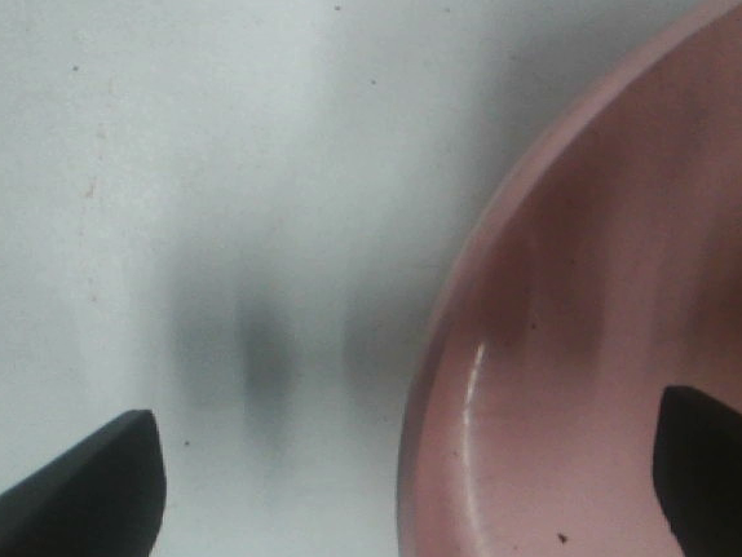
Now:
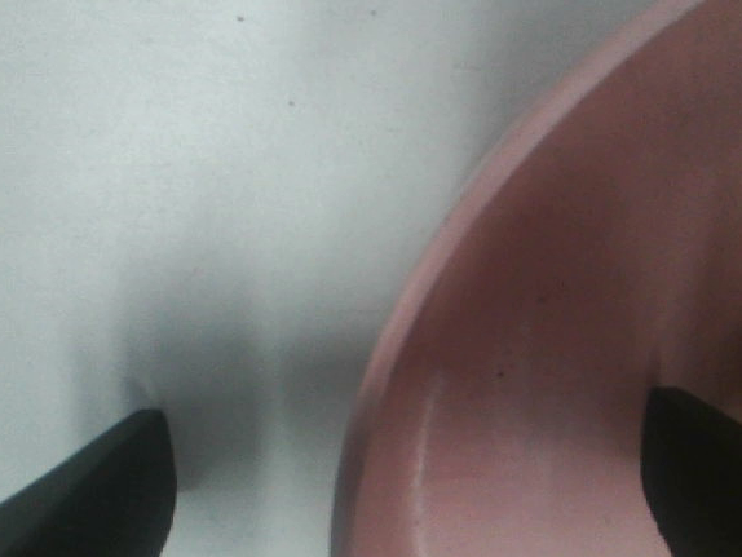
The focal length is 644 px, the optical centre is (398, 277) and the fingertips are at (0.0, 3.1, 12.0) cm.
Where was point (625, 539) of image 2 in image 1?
[627, 481]
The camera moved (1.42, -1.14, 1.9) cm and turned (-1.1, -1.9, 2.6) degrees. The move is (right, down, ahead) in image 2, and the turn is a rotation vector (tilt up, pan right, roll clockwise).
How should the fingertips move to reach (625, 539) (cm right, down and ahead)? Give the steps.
Same point in image 1: (627, 481)
Lens distortion: small
Without the rotation = (627, 481) rotated by (1.1, 1.9, -2.6) degrees = (659, 459)
Disparity in y = 459 - 539 = -80 px
Pixels from centre = 459 - 277 = 182 px
Depth = (focal length · move down - pixels from centre · move ahead) / disparity = (644 · (-1.14) - 182 · 1.9) / (-80) = (-734.16 - 345.8) / (-80) = -1079.96 / (-80) = 13.5 cm
Right of the camera = (x - centre x) · depth / focal length = (625 - 398) · 13.5 / 644 = 4.8 cm
Down from the camera = (y - centre y) · depth / focal length = (539 - 277) · 13.5 / 644 = 5.5 cm
From the fingertips = (right, down, depth) - fingertips = (4.8, 5.5, 13.5) - (0.0, 3.1, 12.0) = (4.8, 2.4, 1.5) cm
Between the fingers? no
